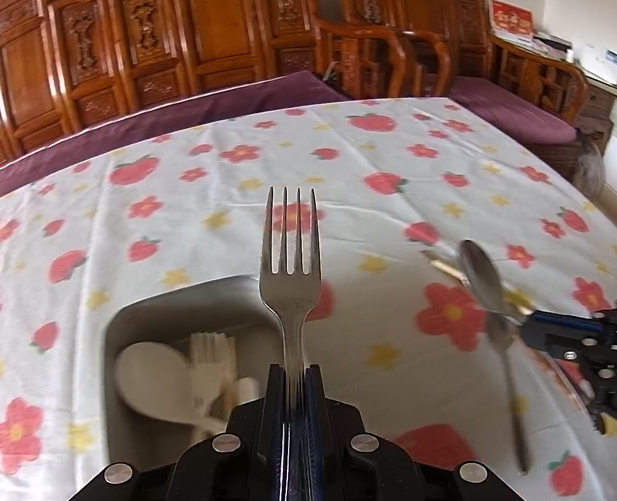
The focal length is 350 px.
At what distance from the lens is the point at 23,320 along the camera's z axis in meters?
0.268

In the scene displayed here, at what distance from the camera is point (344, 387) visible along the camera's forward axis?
0.750ft

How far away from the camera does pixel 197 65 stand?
1.035 m

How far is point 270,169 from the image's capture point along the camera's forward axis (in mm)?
441

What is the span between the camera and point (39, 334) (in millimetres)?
257

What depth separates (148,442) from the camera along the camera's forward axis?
7.46 inches

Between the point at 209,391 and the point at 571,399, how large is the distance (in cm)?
28.4

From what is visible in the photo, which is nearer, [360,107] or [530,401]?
[530,401]

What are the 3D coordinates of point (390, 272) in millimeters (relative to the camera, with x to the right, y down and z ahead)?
(73, 19, 307)

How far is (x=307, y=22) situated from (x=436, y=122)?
803mm

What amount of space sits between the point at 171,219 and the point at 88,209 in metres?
0.146

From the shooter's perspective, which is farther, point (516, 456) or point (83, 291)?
point (83, 291)

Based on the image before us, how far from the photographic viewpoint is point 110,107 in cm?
99.7

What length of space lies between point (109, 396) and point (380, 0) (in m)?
1.461

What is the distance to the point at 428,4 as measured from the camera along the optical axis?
1121 mm

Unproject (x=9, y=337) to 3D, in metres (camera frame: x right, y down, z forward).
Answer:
(-0.307, 0.079, 0.252)

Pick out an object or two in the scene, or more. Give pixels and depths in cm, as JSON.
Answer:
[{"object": "white plastic spoon", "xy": [153, 379], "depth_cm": 20.3}, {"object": "metal fork", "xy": [291, 291], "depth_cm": 14.5}, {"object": "grey utensil box", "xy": [159, 311], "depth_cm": 22.4}]

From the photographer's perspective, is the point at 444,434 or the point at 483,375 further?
the point at 483,375
